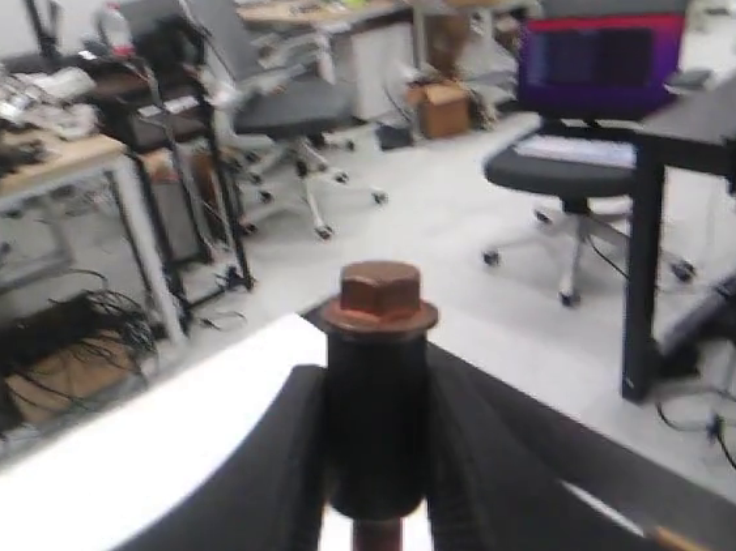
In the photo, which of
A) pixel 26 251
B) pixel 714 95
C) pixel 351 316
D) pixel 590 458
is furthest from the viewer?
pixel 26 251

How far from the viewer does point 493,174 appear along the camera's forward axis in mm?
1909

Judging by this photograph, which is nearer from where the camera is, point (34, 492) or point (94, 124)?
point (34, 492)

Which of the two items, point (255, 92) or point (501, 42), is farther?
point (501, 42)

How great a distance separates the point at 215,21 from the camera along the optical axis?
236.7cm

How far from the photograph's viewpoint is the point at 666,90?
6.063 feet

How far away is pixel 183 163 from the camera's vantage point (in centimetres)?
232.4

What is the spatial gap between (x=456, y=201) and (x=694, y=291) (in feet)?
3.430

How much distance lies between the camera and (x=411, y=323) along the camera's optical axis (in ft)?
0.347

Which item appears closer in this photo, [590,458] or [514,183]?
[590,458]

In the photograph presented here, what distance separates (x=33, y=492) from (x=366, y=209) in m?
2.240

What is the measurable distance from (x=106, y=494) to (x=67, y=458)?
0.280 feet

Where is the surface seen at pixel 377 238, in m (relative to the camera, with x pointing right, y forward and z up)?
(0.037, 2.556, 0.150)

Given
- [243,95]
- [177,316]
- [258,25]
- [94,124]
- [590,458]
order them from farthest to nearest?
[258,25] → [243,95] → [177,316] → [94,124] → [590,458]

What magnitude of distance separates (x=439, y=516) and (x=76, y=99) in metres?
2.009

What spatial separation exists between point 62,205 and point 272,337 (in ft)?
9.072

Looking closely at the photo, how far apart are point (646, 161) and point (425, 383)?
135.2cm

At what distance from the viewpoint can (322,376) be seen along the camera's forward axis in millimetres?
112

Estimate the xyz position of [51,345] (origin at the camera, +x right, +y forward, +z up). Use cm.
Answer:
(-92.3, 190.3, -20.2)

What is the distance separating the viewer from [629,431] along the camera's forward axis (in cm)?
152.6

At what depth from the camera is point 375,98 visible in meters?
3.712

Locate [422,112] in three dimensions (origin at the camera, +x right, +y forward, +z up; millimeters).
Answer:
(301, 3453, 892)

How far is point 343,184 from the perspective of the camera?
2949 mm
